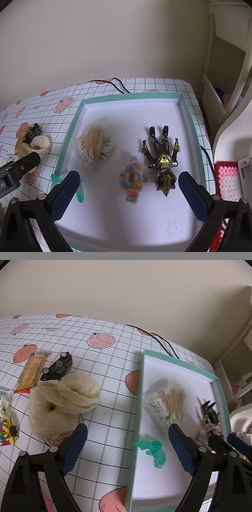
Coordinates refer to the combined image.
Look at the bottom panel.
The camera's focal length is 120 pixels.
From this vantage point, how far off is point <175, 371>?
1. 26 centimetres
2. 37 centimetres
1.
Ranking point <33, 367> and point <66, 402> by distance from the camera, which comes out farther?
1. point <33, 367>
2. point <66, 402>
1.
Estimate depth: point <209, 428>.
1. 3 centimetres
2. 7 centimetres
3. 2 centimetres
4. 16 centimetres
4.
At what distance from the camera does the black toy car seen at <58, 366> appear?
1. 9 centimetres
2. 34 centimetres
3. 4 centimetres
4. 17 centimetres
4.
In this picture, how far from the camera is the wrapped biscuit bar seen at <31, 372>?
1. 3 centimetres
2. 16 centimetres
3. 5 centimetres
4. 9 centimetres
2.
I need to know which is nearer the camera, point <133, 333> or point <94, 416>.
1. point <94, 416>
2. point <133, 333>
1.
How far off is point <66, 402> from the black toy car seen at <58, 366>?
1. 11 centimetres
2. 7 centimetres
2.
Q: distance between the wrapped biscuit bar seen at <31, 372> and point <175, 371>?
1. 61 centimetres
2. 30 centimetres
2.
